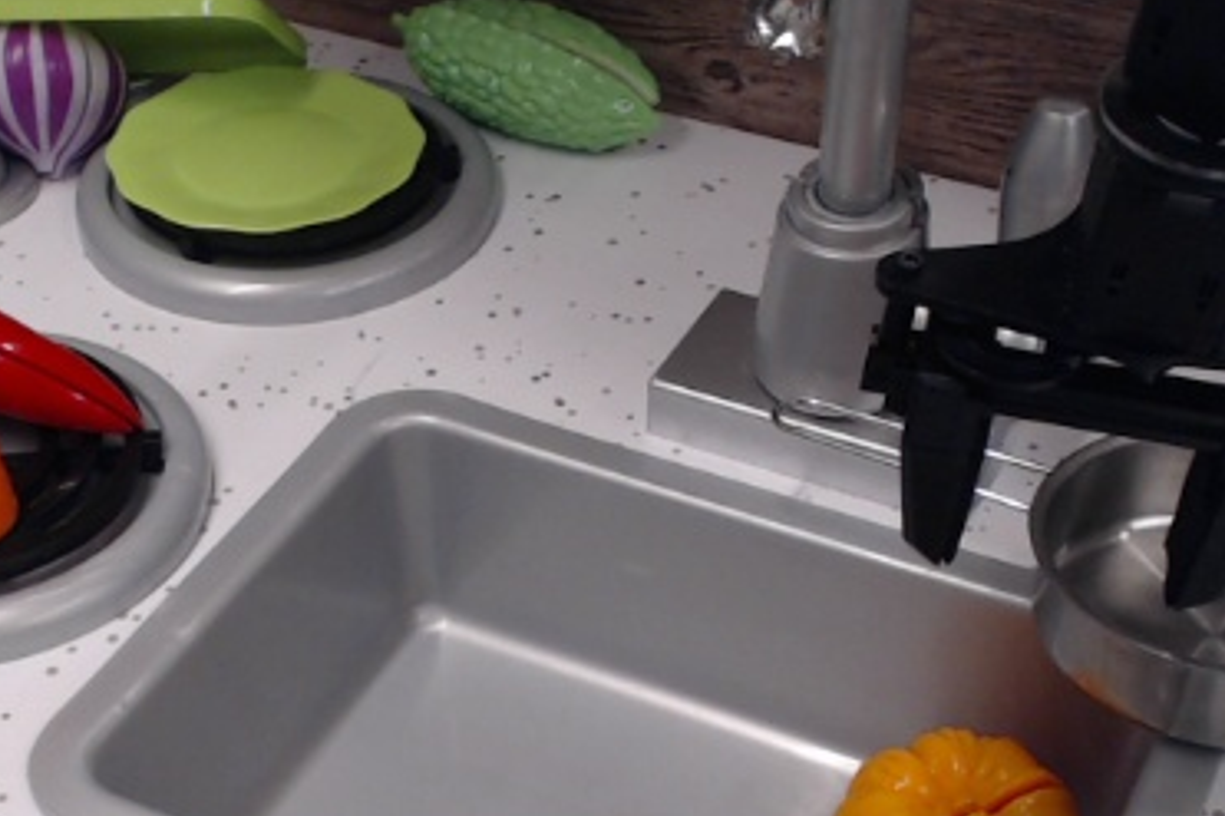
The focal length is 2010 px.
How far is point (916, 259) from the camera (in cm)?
40.1
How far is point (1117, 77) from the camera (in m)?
0.364
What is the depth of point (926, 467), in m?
0.416
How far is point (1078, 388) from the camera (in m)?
0.404
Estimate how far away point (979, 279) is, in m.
0.397
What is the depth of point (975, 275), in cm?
39.8
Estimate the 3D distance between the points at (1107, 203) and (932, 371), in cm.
4.9
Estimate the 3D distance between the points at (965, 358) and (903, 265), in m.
0.023
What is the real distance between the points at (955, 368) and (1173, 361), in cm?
4.1
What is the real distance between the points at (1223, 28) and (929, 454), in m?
0.104
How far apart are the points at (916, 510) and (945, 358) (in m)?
0.037
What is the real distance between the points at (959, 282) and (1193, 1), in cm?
7.2
